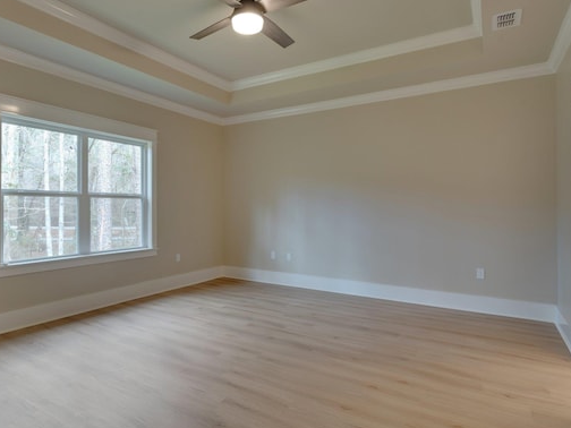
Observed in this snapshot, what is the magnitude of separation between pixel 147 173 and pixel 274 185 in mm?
1931

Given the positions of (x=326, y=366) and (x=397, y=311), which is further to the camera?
(x=397, y=311)

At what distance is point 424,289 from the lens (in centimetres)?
452

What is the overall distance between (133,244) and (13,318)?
5.30 ft

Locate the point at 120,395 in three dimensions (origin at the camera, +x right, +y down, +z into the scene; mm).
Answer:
(-1071, 1176, 2228)

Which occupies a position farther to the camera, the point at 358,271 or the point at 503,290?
the point at 358,271

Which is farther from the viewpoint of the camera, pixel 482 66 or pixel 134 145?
pixel 134 145

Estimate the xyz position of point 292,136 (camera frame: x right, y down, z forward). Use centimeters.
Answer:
(10, -120, 539)

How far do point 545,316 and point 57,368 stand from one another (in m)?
4.67

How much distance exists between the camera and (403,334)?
11.4 feet

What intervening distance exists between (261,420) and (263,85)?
162 inches

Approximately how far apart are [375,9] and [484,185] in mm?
2335

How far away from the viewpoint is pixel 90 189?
4110 millimetres

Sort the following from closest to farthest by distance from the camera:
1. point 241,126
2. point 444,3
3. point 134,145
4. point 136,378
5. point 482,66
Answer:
point 136,378 → point 444,3 → point 482,66 → point 134,145 → point 241,126

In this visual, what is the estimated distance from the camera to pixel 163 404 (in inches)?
84.5

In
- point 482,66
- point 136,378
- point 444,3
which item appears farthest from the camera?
point 482,66

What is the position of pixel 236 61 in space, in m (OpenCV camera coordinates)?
(-0.61, -1.87, 4.23)

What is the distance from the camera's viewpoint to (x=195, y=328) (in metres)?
3.49

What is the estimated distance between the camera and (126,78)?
157 inches

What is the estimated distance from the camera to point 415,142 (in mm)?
4542

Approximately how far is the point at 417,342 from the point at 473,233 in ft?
5.52

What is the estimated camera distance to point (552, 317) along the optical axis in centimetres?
390

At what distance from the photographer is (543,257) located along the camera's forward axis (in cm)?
395
